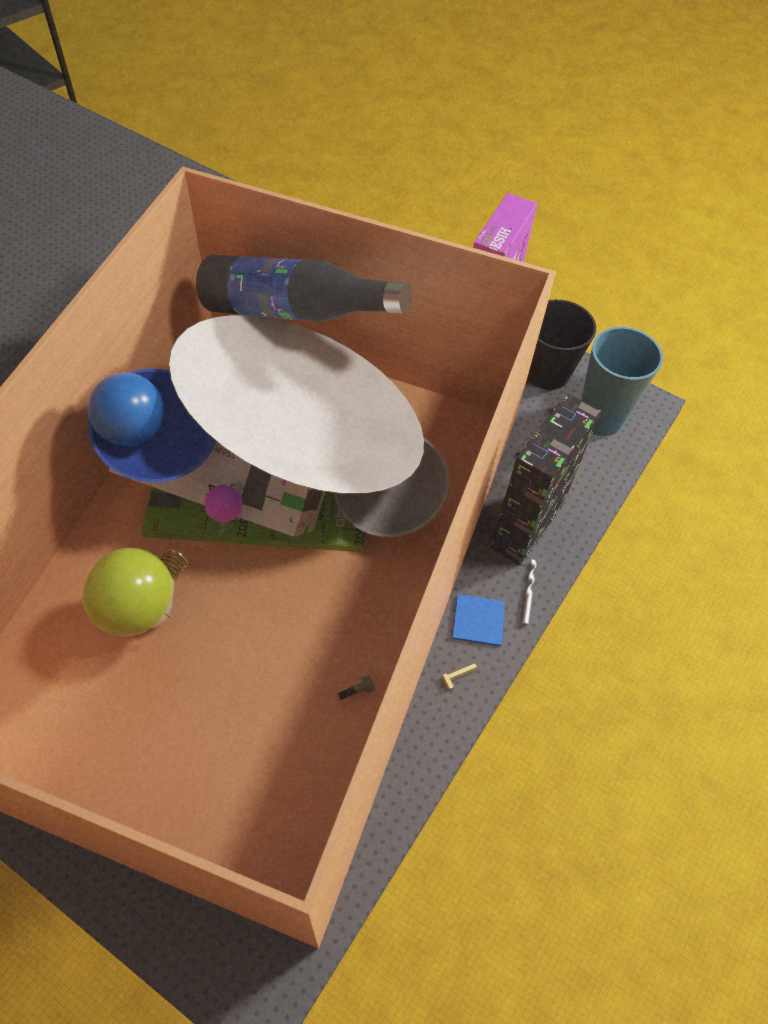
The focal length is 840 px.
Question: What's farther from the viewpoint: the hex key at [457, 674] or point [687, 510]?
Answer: point [687, 510]

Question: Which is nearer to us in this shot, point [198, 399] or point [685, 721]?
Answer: point [198, 399]

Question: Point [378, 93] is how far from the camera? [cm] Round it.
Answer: 259 centimetres

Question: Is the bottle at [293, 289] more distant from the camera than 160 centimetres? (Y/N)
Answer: N

